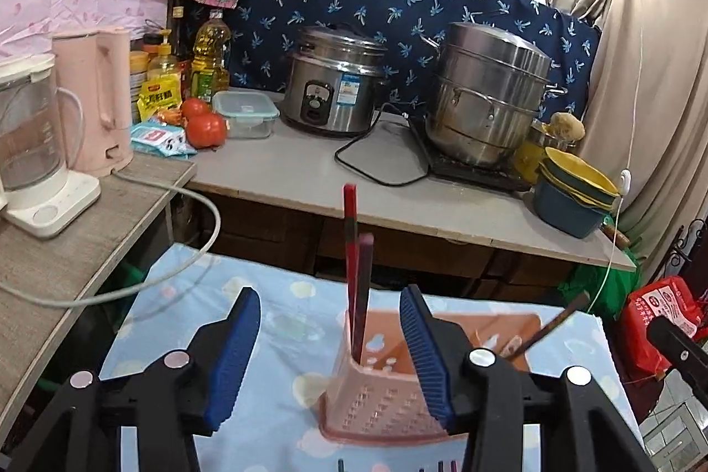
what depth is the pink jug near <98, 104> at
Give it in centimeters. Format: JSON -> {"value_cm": 41.9}
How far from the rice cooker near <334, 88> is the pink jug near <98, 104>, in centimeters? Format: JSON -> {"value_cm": 52.3}
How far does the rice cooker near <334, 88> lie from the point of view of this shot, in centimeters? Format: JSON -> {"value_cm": 77.4}
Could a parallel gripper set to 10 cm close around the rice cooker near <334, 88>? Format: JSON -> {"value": false}
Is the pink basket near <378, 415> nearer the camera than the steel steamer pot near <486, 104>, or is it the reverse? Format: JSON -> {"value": "pink basket"}
